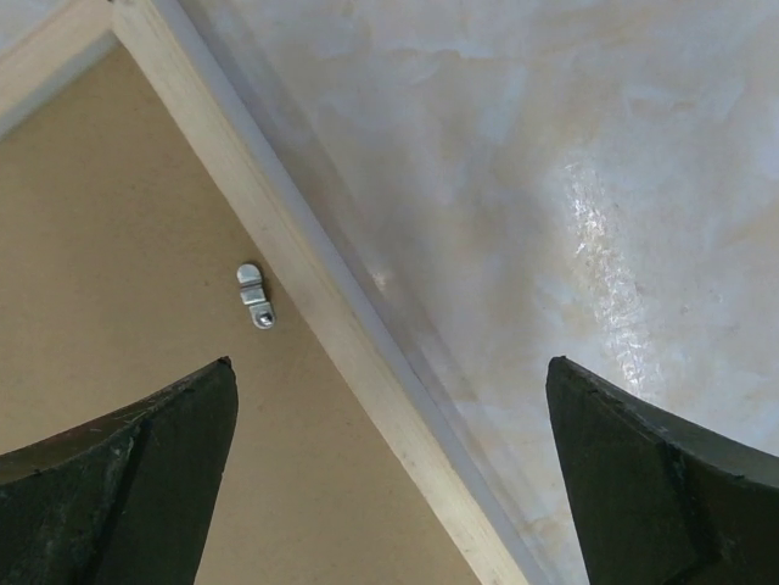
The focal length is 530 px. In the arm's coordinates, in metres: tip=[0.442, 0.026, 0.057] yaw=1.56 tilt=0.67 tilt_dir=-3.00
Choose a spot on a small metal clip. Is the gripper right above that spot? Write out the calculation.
Small metal clip: at (248, 274)
Going straight down, the gripper lands at: (405, 333)
Error right in the picture ≈ -0.052 m
Error up in the picture ≈ 0.020 m
Picture right, in the arm's axes = (cos(yaw), sin(yaw)) = (cos(1.56), sin(1.56)) = (0.011, 1.000)
Picture up, in the arm's axes = (-sin(yaw), cos(yaw)) = (-1.000, 0.011)
Move = error right × picture right + error up × picture up = -0.052 × (0.011, 1.000) + 0.020 × (-1.000, 0.011) = (-0.021, -0.052) m
New position = tip + move = (0.442, 0.026) + (-0.021, -0.052) = (0.421, -0.026) m
Length of the move = √((-0.021)² + (-0.052)²) = 0.056 m
Lined up (within 0.02 m)? 0.056 ≥ 0.02, so no
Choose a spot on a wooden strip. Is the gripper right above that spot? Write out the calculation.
Wooden strip: at (160, 37)
Going straight down, the gripper lands at: (405, 333)
Error right in the picture ≈ -0.066 m
Error up in the picture ≈ 0.090 m
Picture right, in the arm's axes = (cos(yaw), sin(yaw)) = (cos(1.56), sin(1.56)) = (0.011, 1.000)
Picture up, in the arm's axes = (-sin(yaw), cos(yaw)) = (-1.000, 0.011)
Move = error right × picture right + error up × picture up = -0.066 × (0.011, 1.000) + 0.090 × (-1.000, 0.011) = (-0.091, -0.065) m
New position = tip + move = (0.442, 0.026) + (-0.091, -0.065) = (0.351, -0.039) m
Length of the move = √((-0.091)² + (-0.065)²) = 0.112 m
Lined up (within 0.02 m)? 0.112 ≥ 0.02, so no
